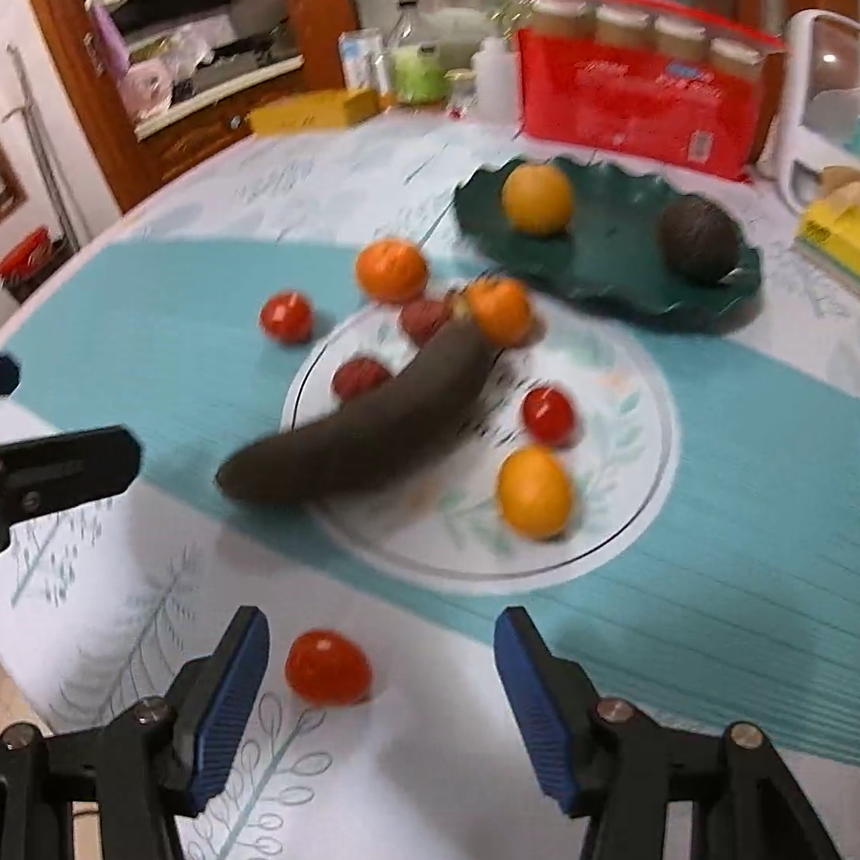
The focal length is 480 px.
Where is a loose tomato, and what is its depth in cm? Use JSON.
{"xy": [327, 666], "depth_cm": 15.2}
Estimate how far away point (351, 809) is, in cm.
14.2
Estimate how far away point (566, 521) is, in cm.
17.2
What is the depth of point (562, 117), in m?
0.388
